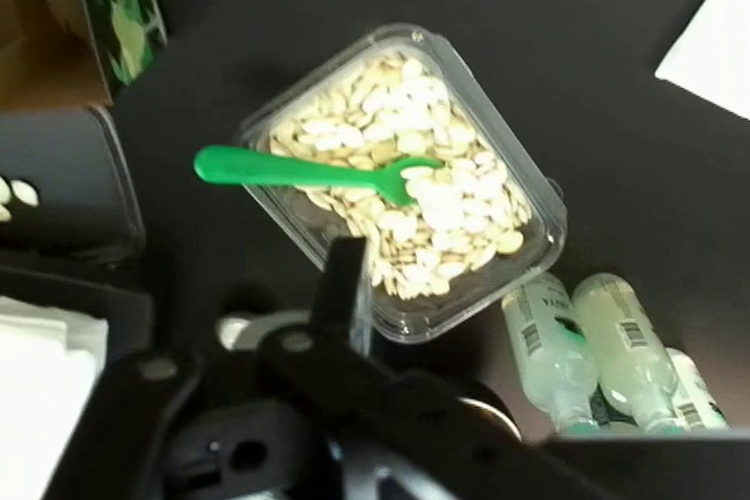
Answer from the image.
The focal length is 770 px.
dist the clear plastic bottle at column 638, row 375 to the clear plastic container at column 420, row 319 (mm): 139
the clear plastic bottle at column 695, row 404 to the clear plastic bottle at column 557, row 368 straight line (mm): 94
